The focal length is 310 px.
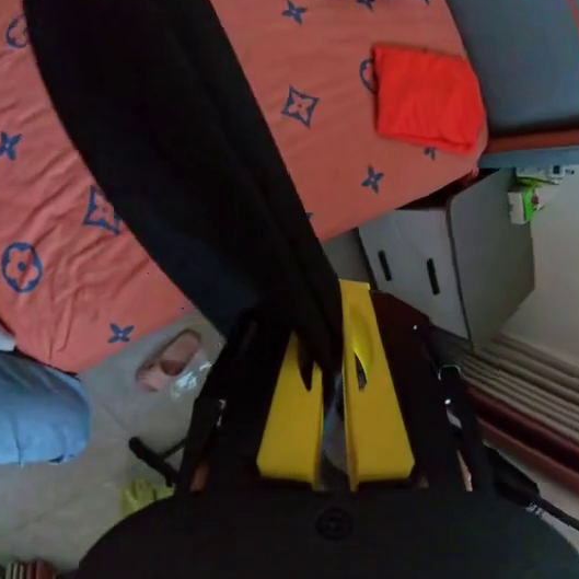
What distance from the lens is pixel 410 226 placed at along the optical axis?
33.39 inches

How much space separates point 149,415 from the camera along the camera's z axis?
1.14m

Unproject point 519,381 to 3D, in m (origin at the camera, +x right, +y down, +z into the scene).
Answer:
(0.890, 0.372, 0.961)

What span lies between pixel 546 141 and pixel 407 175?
1.241 ft

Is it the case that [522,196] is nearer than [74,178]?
No

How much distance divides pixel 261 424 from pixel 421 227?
85.1cm

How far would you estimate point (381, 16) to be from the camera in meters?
0.45

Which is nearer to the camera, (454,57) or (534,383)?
(454,57)

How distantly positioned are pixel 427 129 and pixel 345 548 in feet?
2.15

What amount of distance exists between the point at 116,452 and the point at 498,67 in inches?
72.17

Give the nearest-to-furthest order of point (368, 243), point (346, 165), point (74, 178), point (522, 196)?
point (74, 178) < point (346, 165) < point (522, 196) < point (368, 243)

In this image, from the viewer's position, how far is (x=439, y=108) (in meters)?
0.51

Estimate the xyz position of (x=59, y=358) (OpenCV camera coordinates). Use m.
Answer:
(-0.380, 0.113, 0.425)

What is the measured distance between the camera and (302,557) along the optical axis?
0.04 metres

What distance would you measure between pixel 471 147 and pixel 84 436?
0.99m

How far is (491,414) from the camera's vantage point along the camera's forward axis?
0.94m

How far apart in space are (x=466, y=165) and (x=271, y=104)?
1.632 feet

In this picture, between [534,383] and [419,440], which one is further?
[534,383]

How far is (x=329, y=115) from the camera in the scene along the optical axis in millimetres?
474

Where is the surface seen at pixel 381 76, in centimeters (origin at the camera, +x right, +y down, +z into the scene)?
(15.9, -39.1, 46.5)

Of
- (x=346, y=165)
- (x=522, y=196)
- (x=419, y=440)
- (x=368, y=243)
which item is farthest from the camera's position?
(x=368, y=243)

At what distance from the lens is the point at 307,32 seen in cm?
41.8

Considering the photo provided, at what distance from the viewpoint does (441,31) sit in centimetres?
49.1
